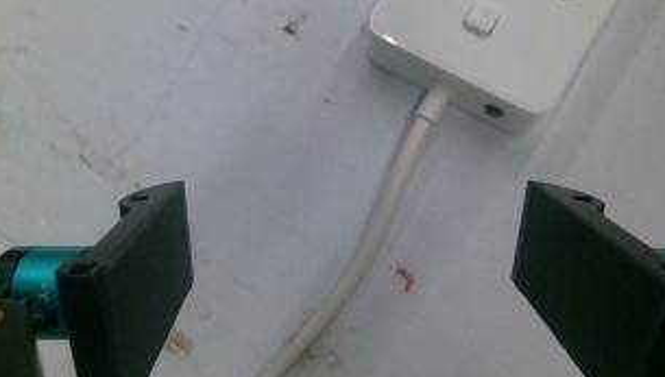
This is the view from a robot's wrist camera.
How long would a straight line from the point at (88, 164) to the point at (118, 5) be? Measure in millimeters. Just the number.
90
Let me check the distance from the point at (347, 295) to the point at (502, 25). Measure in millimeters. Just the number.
133
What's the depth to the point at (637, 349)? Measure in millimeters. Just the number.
76
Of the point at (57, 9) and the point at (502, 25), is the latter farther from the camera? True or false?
False.
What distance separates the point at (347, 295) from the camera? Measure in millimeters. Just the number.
211
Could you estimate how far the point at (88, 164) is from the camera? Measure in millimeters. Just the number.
238
